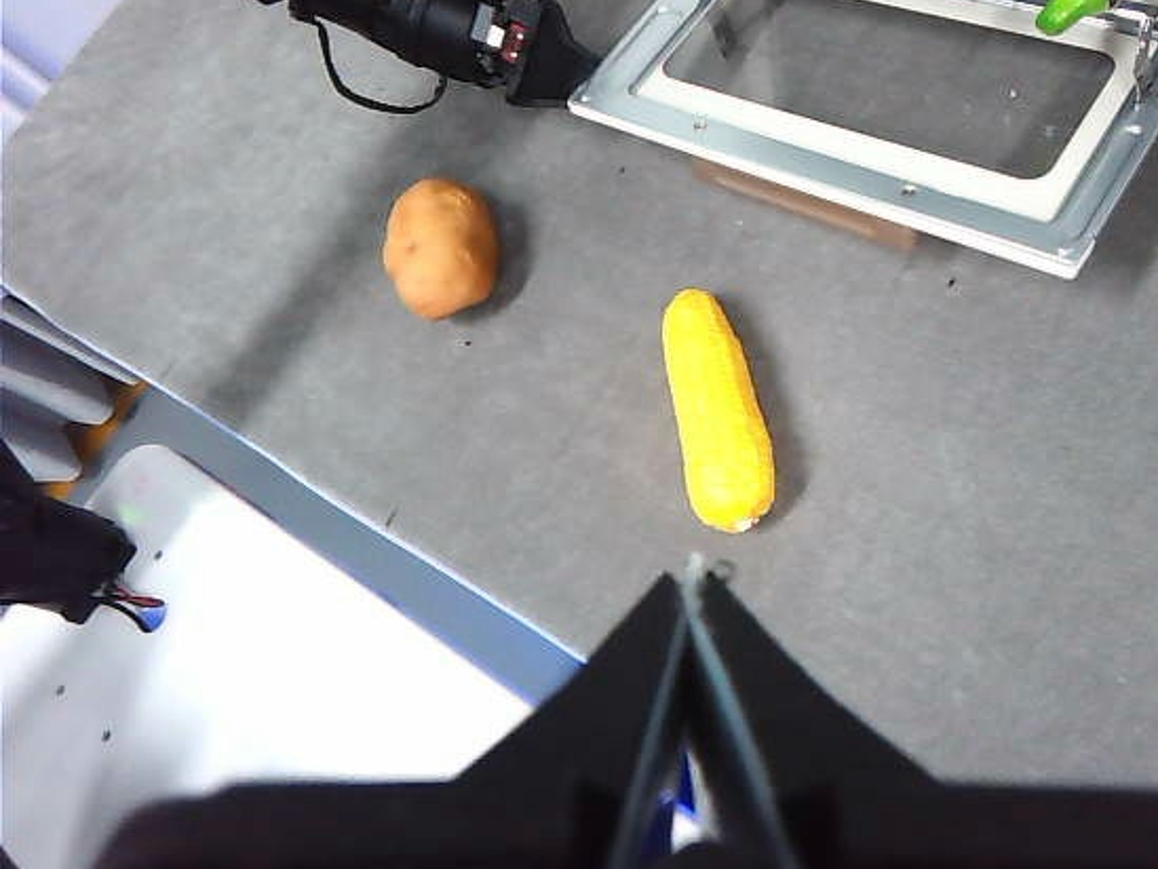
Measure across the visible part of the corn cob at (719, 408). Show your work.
Physical size ≈ 3.8 cm
Edges: (678, 416), (755, 403)
Size in the image = √((755 − 678)² + (416 − 403)²) = 78 px
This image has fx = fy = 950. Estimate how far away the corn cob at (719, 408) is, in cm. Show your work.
Distance from the camera = focal length × physical size / size in the image = 950 × 3.8 / 78 = 46.3 cm
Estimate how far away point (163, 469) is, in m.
0.606
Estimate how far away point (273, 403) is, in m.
0.599
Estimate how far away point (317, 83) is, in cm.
70.9
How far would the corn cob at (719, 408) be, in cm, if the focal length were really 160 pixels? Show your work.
Distance from the camera = focal length × physical size / size in the image = 160 × 3.8 / 78 = 7.8 cm
